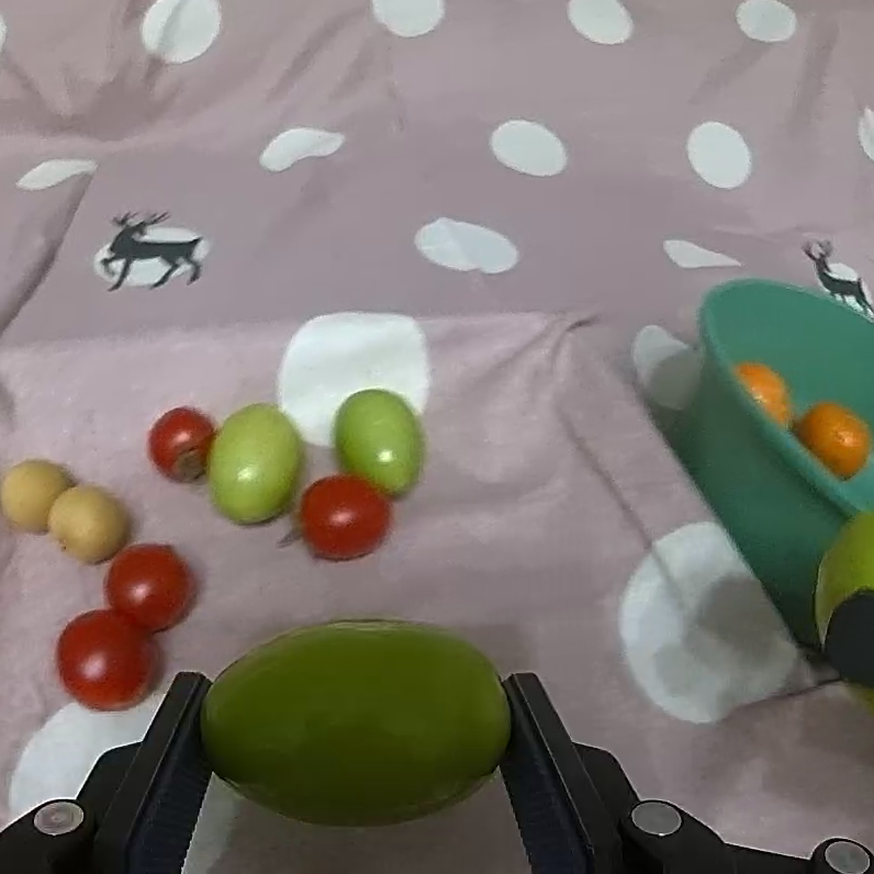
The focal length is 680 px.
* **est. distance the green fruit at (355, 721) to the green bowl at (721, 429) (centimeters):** 19.5
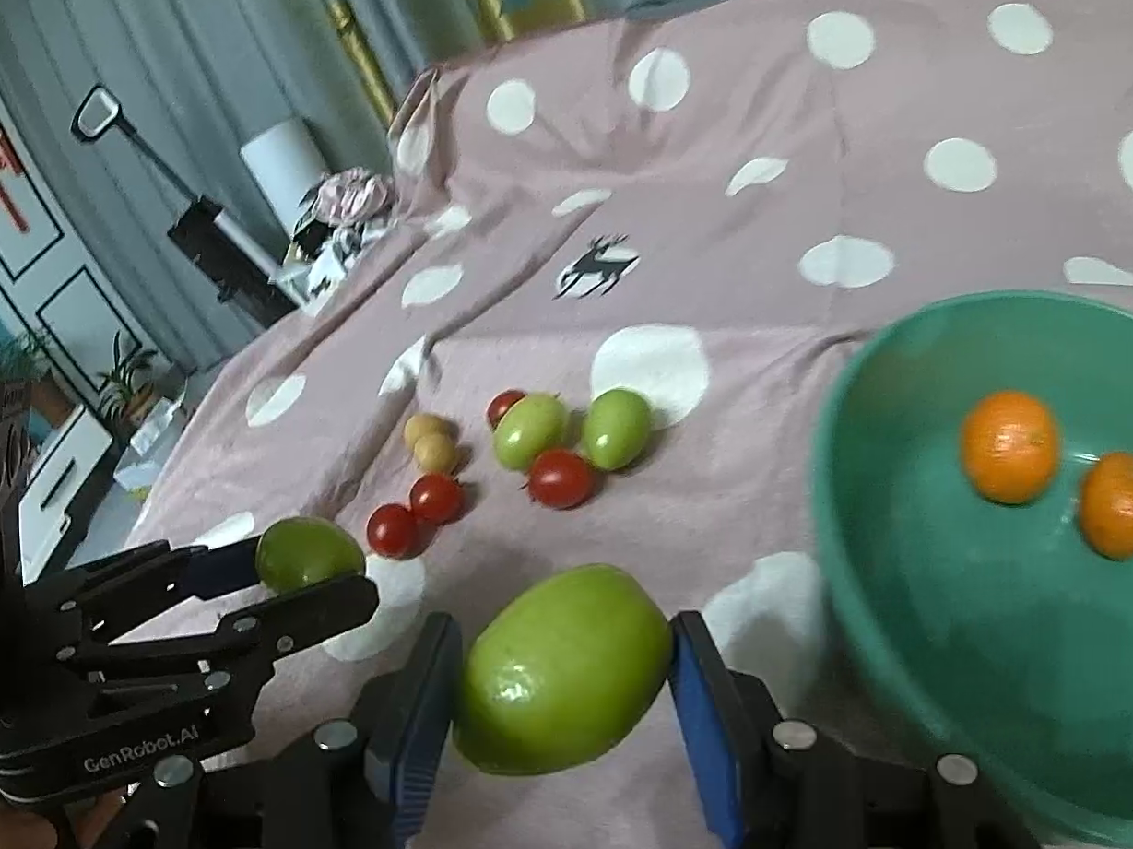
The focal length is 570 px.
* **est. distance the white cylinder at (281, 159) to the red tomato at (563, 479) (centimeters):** 120.9
